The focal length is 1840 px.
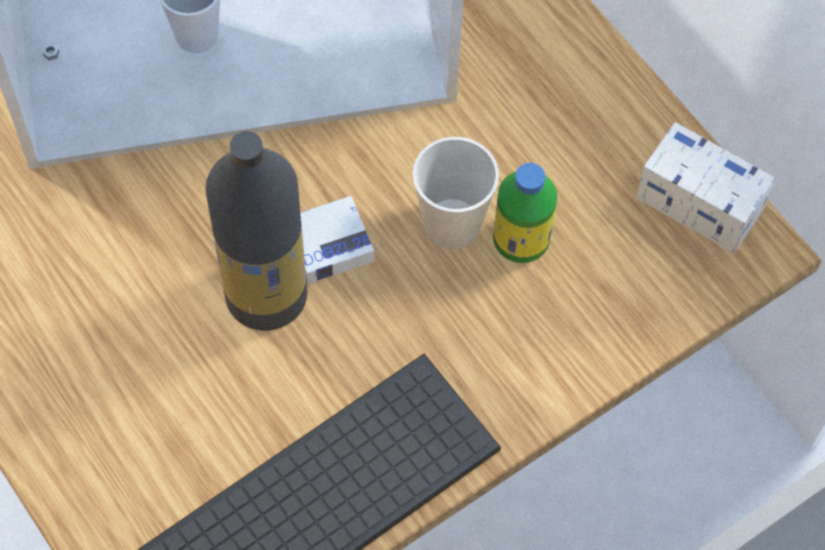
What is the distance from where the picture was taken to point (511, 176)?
6.215 feet

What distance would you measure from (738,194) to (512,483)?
0.947m

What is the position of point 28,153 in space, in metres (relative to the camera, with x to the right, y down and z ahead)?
(-0.414, -0.131, 1.985)

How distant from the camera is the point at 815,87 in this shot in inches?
87.42

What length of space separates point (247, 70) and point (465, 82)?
9.63 inches

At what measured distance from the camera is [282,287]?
6.077 feet

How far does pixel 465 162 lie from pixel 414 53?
19.3 cm

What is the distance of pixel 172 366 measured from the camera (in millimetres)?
1912

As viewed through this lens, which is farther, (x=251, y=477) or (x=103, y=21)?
(x=103, y=21)

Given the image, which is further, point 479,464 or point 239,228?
point 479,464

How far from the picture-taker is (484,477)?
6.112 ft

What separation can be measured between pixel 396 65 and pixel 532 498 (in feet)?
3.016

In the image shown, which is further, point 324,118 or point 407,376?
point 324,118

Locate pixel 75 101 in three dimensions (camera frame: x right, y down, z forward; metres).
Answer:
(-0.374, -0.192, 2.039)

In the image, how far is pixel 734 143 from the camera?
2478 millimetres

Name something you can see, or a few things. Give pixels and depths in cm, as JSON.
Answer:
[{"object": "nut", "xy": [51, 48], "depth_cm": 206.5}, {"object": "keyboard", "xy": [346, 473], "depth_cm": 184.5}]

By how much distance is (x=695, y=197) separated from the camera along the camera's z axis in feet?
6.341

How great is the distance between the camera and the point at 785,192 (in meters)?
2.431
